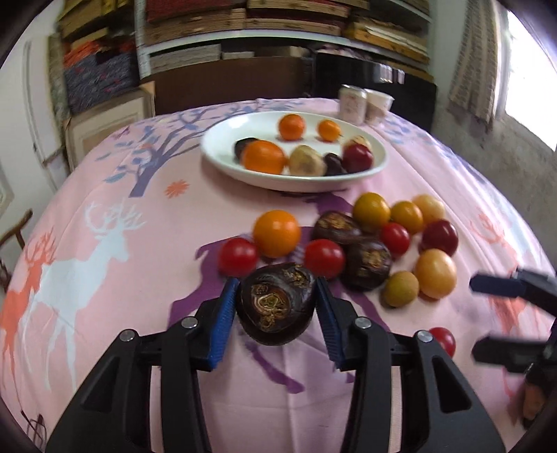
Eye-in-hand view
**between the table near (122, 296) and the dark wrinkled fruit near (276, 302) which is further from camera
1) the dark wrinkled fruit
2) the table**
2

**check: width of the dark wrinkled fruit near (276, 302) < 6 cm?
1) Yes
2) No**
1

